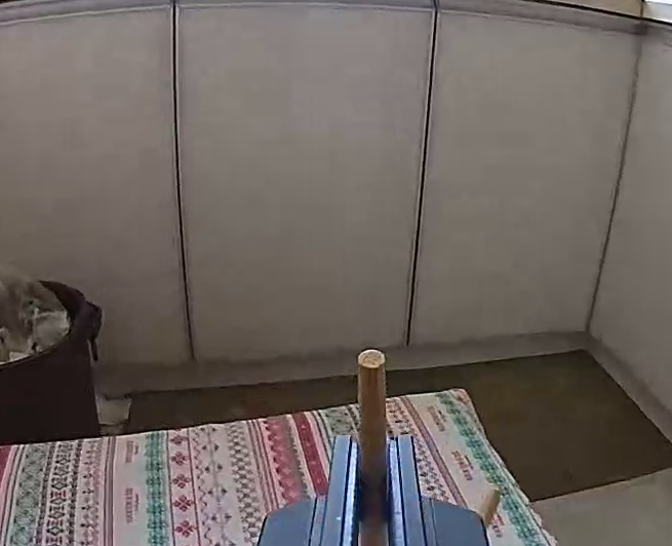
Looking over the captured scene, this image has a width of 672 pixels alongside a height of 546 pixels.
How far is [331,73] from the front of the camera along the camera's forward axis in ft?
3.094

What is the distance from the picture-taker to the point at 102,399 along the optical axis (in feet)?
3.655

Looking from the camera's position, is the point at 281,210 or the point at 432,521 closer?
the point at 432,521

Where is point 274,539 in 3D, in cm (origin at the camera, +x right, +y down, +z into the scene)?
(-1.0, 4.0, 8.9)

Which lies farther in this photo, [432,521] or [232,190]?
[232,190]

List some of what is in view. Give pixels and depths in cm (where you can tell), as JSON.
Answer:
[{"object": "dark bin", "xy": [25, 372], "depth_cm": 75.7}, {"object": "wooden chopstick", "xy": [373, 422]}, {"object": "striped tablecloth", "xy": [132, 535], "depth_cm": 48.1}]

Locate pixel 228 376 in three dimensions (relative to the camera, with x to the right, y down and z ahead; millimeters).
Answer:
(-200, 189, 1146)

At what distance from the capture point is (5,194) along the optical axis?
0.914 m

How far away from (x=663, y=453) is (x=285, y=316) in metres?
0.742

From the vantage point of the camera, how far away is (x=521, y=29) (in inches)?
37.88

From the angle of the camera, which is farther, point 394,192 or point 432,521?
point 394,192

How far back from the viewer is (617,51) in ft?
3.294

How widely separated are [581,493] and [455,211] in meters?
0.530

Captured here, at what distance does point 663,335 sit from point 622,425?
204 millimetres

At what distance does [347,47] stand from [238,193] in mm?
285

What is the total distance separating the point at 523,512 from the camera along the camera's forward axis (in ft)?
1.703

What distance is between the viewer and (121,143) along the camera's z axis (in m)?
0.922

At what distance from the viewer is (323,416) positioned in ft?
2.074
